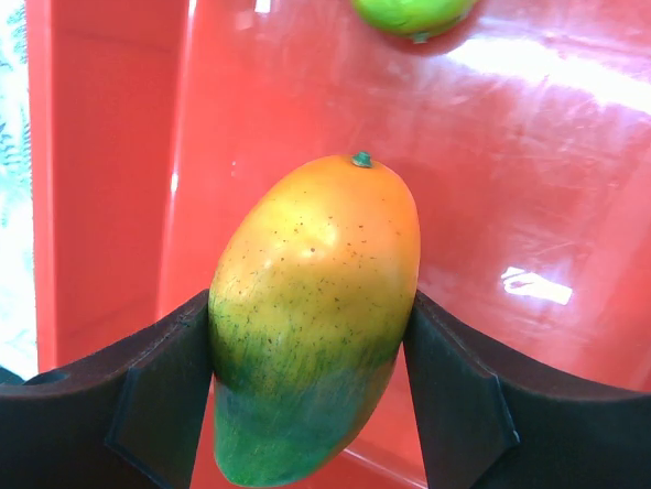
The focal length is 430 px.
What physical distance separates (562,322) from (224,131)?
0.190 m

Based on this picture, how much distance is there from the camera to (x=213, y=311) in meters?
0.122

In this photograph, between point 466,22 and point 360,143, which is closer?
point 466,22

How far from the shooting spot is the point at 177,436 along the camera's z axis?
0.102 metres

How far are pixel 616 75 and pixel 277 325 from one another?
16.0 cm

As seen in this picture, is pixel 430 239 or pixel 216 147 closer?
pixel 430 239

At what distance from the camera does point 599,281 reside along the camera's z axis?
188mm

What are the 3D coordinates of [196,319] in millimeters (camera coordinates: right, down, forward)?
(-35, 20, 116)

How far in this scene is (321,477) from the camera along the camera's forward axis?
24.2 cm

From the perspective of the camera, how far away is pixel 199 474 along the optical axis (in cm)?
23.1

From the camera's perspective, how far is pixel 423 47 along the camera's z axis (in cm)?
18.5

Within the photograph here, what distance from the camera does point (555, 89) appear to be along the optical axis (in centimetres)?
17.4

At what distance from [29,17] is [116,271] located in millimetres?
124

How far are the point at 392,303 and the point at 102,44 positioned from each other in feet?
0.538

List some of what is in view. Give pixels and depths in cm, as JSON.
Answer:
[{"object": "red tray", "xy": [535, 195], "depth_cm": 18.7}, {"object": "yellow-orange-green mango", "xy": [315, 284], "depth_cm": 10.9}]

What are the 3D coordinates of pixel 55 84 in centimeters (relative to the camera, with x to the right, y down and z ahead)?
(-10.7, -6.4, 16.8)

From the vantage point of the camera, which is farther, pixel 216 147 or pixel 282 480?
pixel 216 147

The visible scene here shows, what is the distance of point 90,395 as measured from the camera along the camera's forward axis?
2.50 inches
